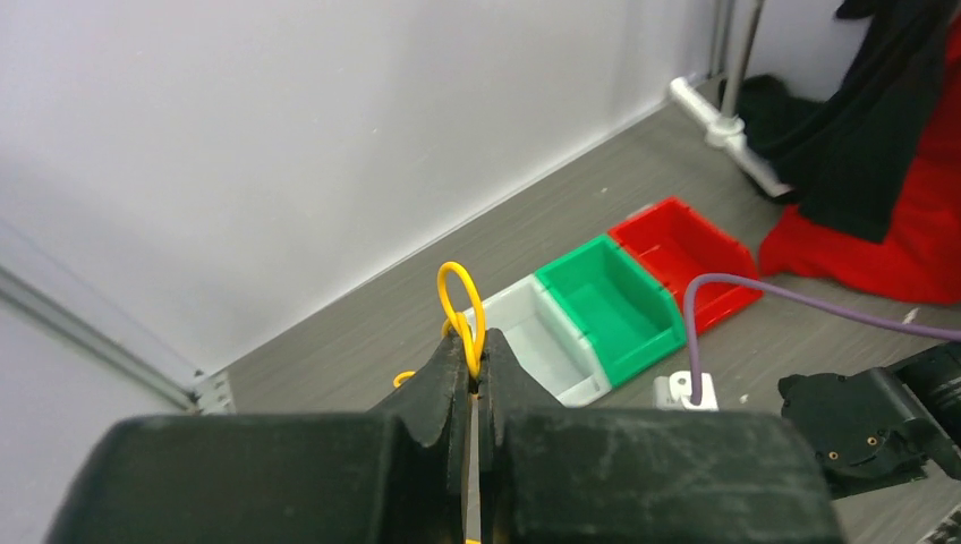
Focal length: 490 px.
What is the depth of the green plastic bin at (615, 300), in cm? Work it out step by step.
Real span ≈ 18.5 cm
Edge pixels: (578, 249), (656, 361)
Span in pixels = √((656 - 578)² + (361 - 249)²) = 136 px
Distance = focal length · real span / span in pixels = 490 · 18.5 / 136 = 66.7 cm
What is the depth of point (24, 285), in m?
0.587
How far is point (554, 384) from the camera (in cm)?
65.2
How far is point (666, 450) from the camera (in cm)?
3.3
